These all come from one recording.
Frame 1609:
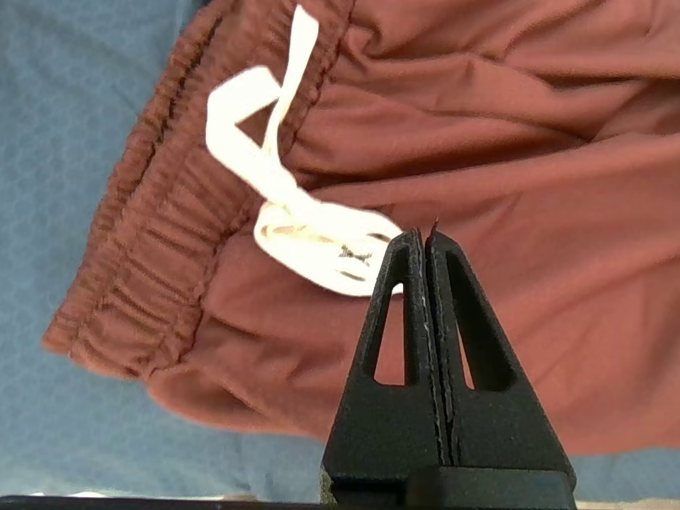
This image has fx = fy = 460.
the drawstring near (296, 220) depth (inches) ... 5.9
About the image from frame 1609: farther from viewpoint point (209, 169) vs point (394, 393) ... point (209, 169)
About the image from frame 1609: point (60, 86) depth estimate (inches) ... 7.6
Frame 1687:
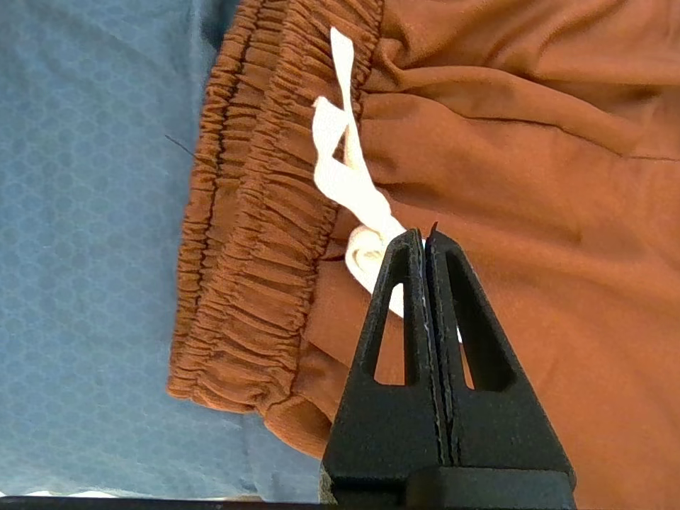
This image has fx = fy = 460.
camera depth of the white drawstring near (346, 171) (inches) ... 6.3
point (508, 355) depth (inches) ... 3.3
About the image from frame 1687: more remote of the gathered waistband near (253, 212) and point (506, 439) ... gathered waistband near (253, 212)
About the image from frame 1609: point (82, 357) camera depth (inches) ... 6.7
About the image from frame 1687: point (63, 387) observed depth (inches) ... 7.7
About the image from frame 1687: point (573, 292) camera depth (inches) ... 7.9
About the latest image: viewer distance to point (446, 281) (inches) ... 3.9
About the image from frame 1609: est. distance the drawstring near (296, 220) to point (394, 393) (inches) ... 3.2
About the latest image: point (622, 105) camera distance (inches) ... 8.3
